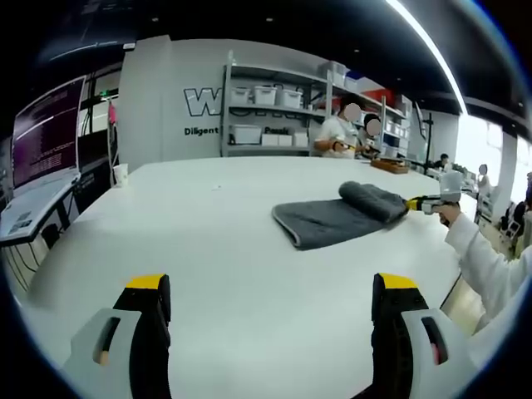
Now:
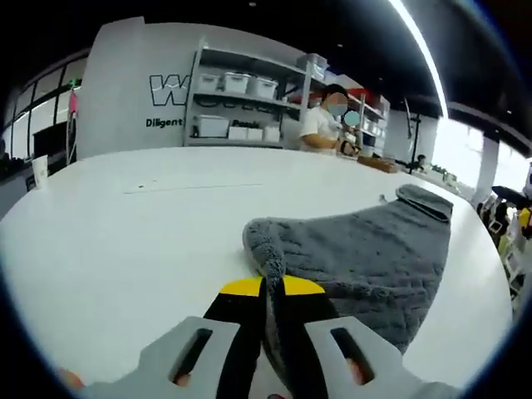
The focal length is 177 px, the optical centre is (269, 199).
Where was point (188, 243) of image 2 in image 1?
[258, 207]
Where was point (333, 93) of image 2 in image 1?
[349, 104]
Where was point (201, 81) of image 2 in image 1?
[234, 95]
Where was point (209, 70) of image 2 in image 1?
[239, 82]
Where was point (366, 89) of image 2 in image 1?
[388, 89]
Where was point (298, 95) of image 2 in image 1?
[323, 101]
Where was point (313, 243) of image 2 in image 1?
[307, 206]
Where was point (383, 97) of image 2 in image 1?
[405, 97]
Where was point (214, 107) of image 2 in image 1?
[246, 116]
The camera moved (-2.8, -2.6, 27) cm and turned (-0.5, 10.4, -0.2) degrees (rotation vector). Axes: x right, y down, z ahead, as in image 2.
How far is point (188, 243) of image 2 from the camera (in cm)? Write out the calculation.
Match in image 1: (258, 207)
Lens distortion: too large to triangulate
Depth by eye ≈ 15.1 cm
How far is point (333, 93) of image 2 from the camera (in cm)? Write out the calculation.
Match in image 1: (349, 104)
Lens distortion: too large to triangulate
Depth by eye ≈ 124.7 cm
